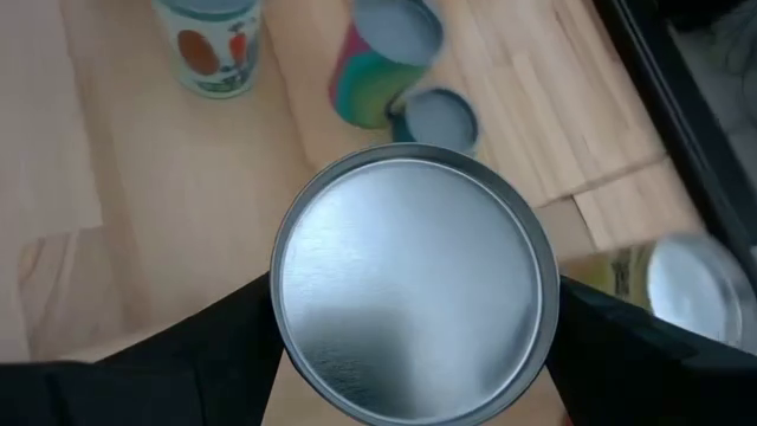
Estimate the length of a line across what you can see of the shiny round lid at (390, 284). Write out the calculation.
Actual size: about 6.7 cm
Edges: (271, 284), (558, 284)
Size in the image = 558 - 271 = 287 px
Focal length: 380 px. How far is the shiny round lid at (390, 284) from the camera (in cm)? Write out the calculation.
Depth = focal length * actual size / size in the image = 380 * 6.7 / 287 = 8.9 cm
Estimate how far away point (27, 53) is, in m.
0.251
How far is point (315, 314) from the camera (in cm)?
8.7
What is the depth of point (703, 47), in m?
2.066
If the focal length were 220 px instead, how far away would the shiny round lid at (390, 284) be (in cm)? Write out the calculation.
Depth = focal length * actual size / size in the image = 220 * 6.7 / 287 = 5.1 cm
